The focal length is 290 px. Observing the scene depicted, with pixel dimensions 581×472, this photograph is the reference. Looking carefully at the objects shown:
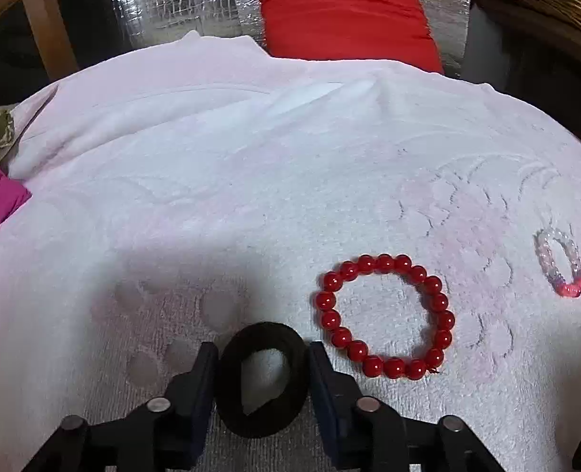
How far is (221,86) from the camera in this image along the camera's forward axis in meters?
0.325

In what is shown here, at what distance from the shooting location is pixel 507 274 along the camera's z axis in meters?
0.130

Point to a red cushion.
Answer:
[345, 11]

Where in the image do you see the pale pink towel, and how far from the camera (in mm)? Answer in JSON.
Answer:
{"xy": [211, 186], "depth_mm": 190}

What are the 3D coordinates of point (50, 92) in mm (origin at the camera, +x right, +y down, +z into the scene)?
(-360, -246, 300)

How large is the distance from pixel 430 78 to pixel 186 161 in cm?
41.7

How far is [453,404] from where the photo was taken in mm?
91

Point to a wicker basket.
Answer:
(564, 1)

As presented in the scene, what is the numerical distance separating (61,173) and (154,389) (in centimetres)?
30.8

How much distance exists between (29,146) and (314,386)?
0.480m

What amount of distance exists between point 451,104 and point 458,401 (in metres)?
0.353

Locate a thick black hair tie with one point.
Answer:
[261, 379]

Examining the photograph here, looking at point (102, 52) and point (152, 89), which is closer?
point (152, 89)

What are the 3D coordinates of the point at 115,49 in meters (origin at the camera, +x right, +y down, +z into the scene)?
(-0.485, -0.579, 0.619)

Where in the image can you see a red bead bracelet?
(385, 315)

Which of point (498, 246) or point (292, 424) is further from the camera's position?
point (498, 246)

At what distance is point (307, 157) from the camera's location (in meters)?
0.206

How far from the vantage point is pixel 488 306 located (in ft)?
0.390

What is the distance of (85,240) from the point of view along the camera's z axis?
164 mm

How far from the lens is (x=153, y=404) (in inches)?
2.62

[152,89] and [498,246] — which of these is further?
[152,89]

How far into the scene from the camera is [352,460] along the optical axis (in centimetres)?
5.8
